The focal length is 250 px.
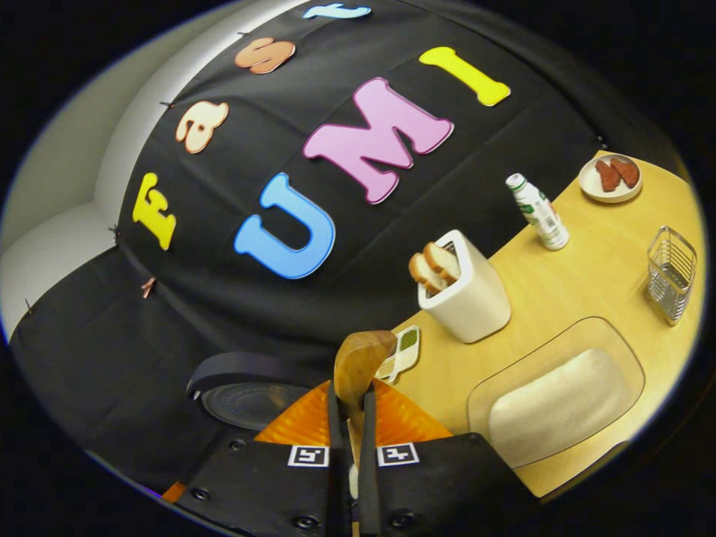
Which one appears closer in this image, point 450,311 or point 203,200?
point 450,311

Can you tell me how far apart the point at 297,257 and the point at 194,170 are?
0.511m

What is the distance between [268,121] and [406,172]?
0.431 metres

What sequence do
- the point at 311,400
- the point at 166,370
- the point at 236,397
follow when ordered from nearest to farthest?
the point at 311,400 < the point at 236,397 < the point at 166,370

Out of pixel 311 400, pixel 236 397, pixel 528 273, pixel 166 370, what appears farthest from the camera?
pixel 166 370

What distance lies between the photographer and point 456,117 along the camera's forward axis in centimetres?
48.9

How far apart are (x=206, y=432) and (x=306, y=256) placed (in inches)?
46.24

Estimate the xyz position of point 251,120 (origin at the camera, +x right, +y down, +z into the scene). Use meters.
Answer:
(-0.310, -0.504, 0.535)

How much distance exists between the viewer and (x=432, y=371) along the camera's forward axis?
48.8 cm

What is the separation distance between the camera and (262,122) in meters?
0.539

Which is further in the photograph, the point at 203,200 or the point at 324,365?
the point at 324,365

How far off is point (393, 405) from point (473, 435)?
4.6cm

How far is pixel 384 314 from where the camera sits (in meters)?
0.781

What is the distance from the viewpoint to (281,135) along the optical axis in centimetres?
55.8

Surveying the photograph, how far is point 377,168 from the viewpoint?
1.930ft

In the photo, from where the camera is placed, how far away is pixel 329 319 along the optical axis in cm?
80.0

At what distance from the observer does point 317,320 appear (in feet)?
2.625

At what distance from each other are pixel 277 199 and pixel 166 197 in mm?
483

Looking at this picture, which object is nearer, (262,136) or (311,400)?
(311,400)

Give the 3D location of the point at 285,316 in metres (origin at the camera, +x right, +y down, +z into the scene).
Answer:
(-0.251, 0.189, 0.791)

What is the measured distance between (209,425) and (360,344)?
1.328 metres

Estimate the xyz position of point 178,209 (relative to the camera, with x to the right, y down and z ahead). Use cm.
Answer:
(-64.4, -24.9, 66.6)

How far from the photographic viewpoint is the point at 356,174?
1.964 feet
